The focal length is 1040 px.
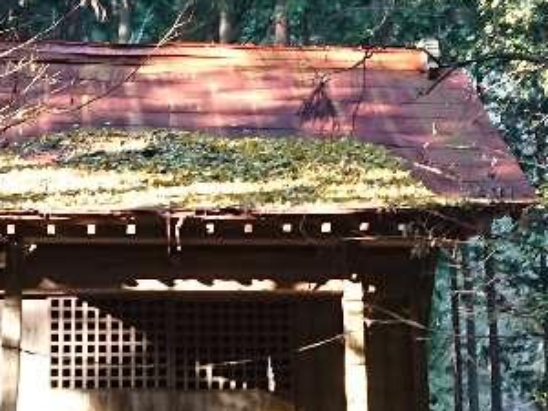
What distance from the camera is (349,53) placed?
14.0 m

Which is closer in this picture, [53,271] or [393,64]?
[53,271]

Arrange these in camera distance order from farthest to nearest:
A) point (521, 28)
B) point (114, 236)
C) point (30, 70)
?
1. point (521, 28)
2. point (30, 70)
3. point (114, 236)

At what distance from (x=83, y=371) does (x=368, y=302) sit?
3.17m

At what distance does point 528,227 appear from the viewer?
16.7 metres

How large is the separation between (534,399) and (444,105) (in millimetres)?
11440

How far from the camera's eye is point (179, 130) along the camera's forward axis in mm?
12261

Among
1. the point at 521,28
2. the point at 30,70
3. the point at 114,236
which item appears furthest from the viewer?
the point at 521,28

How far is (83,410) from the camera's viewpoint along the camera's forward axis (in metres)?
11.0

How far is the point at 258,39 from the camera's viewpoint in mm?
24871

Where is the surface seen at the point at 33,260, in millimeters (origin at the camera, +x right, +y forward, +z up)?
(-2428, 10452, -553)

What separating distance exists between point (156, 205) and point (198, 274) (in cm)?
144

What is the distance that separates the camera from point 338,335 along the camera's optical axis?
11220 mm

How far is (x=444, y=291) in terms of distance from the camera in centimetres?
2468

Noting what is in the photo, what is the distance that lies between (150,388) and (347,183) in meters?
3.13

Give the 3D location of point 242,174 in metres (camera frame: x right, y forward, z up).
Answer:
(-0.33, 10.61, 0.31)

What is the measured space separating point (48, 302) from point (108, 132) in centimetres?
211

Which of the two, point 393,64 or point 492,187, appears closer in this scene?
point 492,187

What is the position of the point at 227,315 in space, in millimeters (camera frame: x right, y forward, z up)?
(-521, 11567, -1224)

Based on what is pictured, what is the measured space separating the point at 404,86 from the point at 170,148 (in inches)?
146

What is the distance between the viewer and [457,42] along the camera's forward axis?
777 inches

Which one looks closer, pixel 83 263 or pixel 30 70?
pixel 83 263

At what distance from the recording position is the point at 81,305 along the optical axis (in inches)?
449
